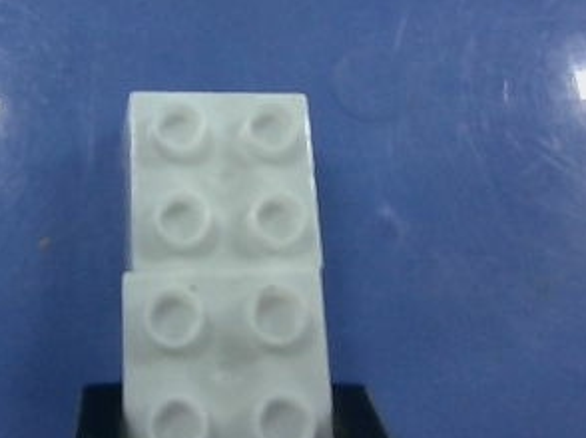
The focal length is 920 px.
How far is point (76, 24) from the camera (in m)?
0.188
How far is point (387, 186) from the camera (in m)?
0.181
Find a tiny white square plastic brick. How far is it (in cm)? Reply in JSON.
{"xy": [220, 160], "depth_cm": 15.9}
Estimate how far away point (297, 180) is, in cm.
15.9
